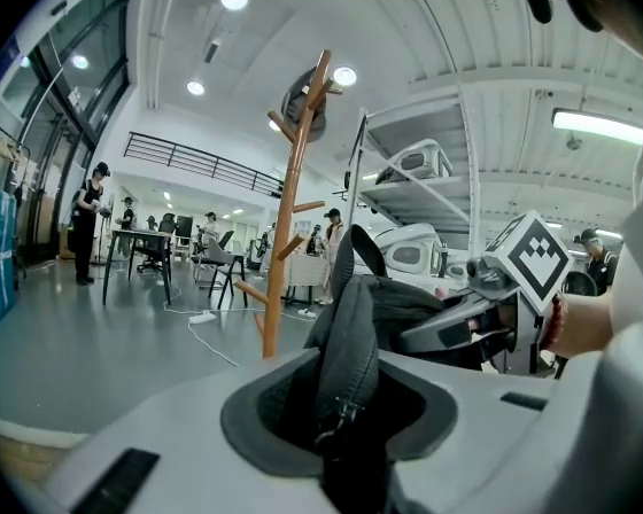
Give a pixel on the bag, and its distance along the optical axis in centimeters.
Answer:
(348, 342), 8.9 centimeters

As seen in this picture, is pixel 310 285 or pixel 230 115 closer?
pixel 310 285

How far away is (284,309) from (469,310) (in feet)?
7.27

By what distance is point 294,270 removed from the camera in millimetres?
2085

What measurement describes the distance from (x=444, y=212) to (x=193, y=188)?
20.001ft

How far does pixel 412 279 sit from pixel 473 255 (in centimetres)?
26.1

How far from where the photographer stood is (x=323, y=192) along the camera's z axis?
6.51 m

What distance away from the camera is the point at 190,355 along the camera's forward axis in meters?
0.88

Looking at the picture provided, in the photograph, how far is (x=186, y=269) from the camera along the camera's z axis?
3.42 m

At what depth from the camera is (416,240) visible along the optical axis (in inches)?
26.96

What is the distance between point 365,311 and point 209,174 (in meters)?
6.41

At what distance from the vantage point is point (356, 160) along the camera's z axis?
86.8 cm

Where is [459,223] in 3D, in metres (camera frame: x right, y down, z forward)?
(0.987, -0.254, 1.021)

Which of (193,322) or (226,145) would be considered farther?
(226,145)

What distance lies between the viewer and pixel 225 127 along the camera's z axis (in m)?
4.46

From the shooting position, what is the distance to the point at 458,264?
49.22 inches

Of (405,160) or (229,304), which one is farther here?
(229,304)

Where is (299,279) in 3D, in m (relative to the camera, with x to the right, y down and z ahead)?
(-0.282, 0.280, 2.145)
